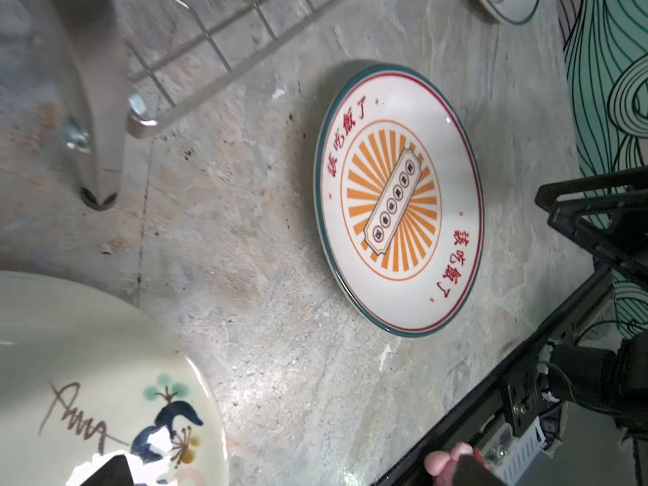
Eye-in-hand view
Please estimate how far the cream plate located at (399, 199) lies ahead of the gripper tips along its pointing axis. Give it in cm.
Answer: 22.5 cm
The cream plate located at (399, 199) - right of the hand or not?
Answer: yes
